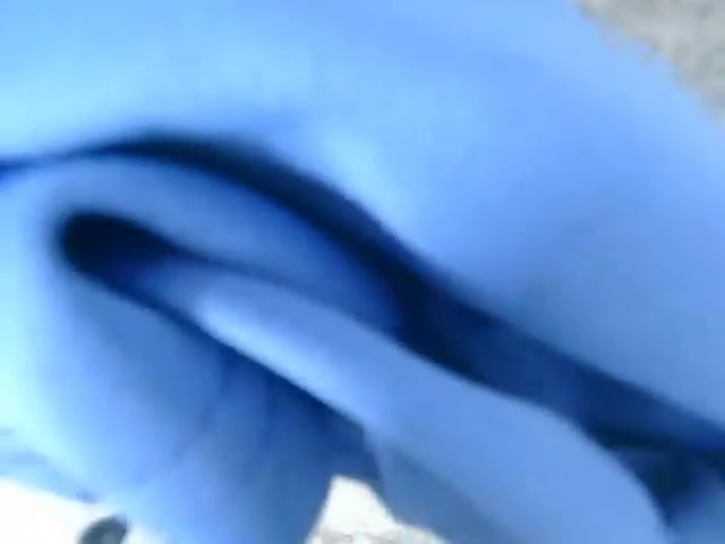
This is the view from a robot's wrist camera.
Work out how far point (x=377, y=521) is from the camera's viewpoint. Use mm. ~149mm.
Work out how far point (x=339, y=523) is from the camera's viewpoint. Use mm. ~151mm.
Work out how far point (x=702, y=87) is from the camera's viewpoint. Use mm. ~78mm.
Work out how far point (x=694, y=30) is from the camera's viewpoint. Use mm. ~74mm.
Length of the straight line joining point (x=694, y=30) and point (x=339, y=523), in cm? ~14.5cm.
